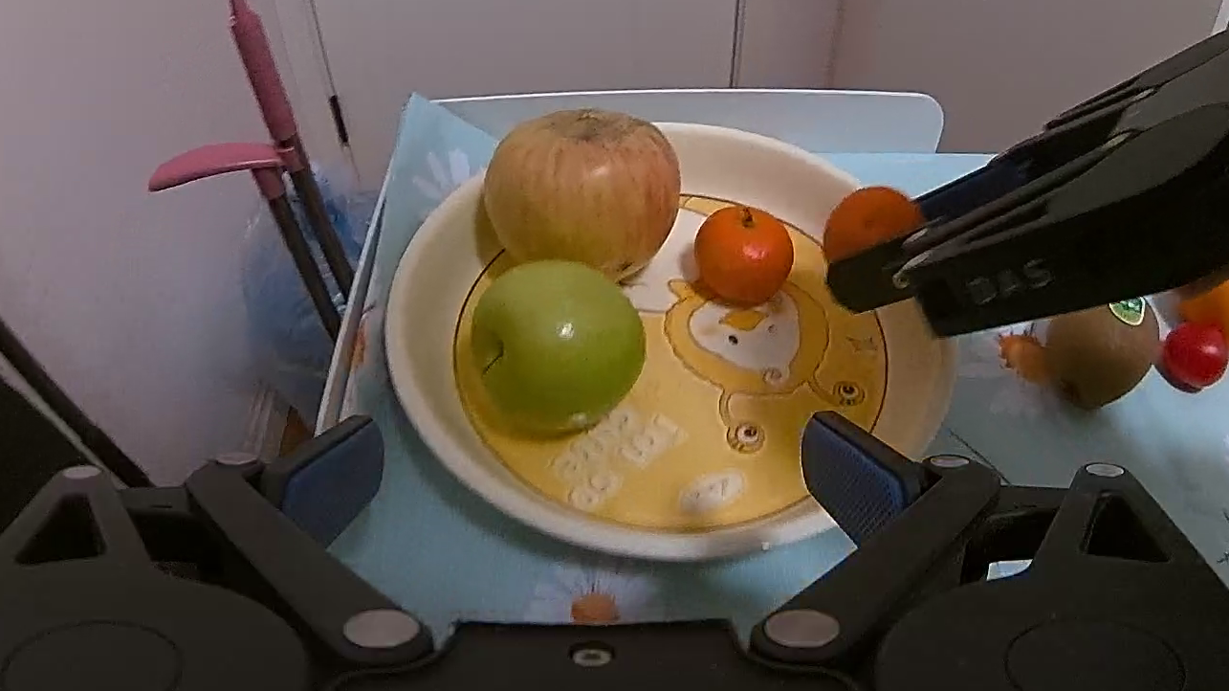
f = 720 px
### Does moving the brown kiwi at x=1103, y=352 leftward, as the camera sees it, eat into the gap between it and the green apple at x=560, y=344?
yes

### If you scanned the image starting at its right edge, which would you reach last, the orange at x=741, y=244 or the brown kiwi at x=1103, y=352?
the orange

